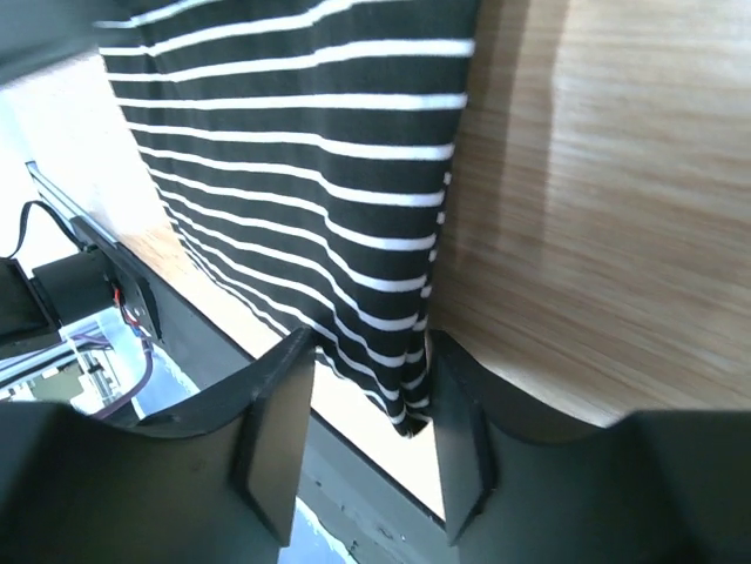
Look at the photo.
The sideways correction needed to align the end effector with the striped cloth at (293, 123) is 0.022 metres to the left.
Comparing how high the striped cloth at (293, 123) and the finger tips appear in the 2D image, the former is higher.
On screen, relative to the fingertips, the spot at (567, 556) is lower.
